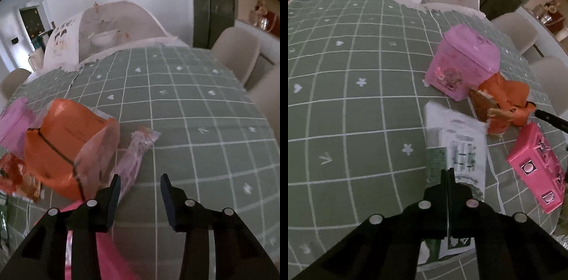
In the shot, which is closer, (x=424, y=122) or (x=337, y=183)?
(x=337, y=183)

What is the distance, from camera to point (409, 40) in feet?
0.813

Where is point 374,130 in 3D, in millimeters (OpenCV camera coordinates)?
(-62, -11, 172)

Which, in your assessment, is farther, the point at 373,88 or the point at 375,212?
the point at 373,88

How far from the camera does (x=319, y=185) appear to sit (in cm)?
12.7

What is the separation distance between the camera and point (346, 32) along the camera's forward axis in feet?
0.667

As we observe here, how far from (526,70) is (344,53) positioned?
560 millimetres

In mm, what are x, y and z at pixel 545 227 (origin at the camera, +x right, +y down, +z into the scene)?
(245, 192, 218)

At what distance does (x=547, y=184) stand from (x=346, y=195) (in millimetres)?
316

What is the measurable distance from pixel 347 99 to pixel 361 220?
14.1 cm

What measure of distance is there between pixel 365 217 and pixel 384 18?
1.202 ft

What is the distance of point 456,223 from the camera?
6.7cm

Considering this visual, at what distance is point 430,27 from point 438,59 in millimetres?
196

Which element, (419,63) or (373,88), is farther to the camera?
(419,63)

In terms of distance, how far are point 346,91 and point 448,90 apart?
0.471ft

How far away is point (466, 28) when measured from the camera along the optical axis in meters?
0.162

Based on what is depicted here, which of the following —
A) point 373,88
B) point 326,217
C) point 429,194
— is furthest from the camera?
point 373,88

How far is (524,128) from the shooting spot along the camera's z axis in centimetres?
26.5

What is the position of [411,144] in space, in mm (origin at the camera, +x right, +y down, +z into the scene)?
(-20, 5, 182)

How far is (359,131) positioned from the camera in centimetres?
16.4

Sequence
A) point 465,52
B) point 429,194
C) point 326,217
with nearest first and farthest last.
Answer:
point 429,194 < point 326,217 < point 465,52

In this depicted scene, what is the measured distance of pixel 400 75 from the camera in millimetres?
212

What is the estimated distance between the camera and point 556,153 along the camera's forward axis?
0.319 metres
